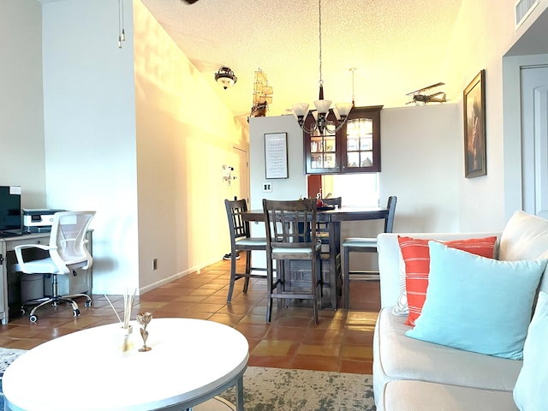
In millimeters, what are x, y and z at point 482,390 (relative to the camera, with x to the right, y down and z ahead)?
(613, 545, 1128)

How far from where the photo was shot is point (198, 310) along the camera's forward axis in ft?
11.2

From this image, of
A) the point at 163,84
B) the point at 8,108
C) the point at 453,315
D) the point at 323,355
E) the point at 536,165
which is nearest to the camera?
the point at 453,315

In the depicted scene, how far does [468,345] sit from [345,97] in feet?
18.0

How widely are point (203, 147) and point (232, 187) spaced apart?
1.38 metres

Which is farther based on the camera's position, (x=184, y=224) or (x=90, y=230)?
(x=184, y=224)

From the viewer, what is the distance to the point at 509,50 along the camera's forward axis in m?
2.76

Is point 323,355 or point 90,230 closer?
point 323,355

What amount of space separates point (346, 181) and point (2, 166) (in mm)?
4204

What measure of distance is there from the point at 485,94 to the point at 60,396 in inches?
144

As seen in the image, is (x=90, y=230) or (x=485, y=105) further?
(x=90, y=230)

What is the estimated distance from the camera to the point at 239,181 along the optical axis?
24.1 ft

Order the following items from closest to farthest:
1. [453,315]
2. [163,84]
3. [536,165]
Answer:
[453,315]
[536,165]
[163,84]

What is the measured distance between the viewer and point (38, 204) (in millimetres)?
4148

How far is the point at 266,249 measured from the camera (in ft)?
10.5

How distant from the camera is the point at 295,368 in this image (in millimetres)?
2182

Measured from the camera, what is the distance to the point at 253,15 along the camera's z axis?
4.36 m

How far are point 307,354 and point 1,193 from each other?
308 centimetres

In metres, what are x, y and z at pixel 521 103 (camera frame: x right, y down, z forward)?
(1.87, -0.77, 2.90)

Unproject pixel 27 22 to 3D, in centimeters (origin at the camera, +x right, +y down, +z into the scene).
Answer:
(-259, -192, 403)

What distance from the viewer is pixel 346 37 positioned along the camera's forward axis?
467 centimetres

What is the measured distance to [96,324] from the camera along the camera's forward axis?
312 cm

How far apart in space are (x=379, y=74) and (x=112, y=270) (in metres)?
4.42
